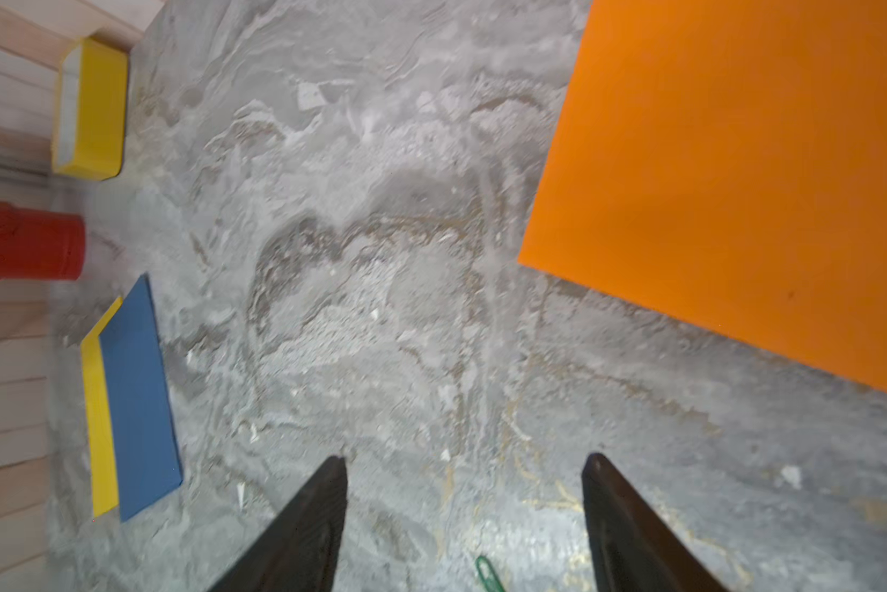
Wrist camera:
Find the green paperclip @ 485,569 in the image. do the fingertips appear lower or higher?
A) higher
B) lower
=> A
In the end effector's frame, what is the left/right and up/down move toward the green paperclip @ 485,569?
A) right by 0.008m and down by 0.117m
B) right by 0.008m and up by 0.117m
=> A
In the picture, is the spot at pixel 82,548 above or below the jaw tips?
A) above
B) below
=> B
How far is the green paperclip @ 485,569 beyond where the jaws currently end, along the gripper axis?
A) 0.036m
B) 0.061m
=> A
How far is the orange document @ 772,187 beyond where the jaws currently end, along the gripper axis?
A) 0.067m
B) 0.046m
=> A
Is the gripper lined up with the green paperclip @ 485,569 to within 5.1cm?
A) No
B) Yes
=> A
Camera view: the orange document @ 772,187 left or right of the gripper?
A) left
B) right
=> B
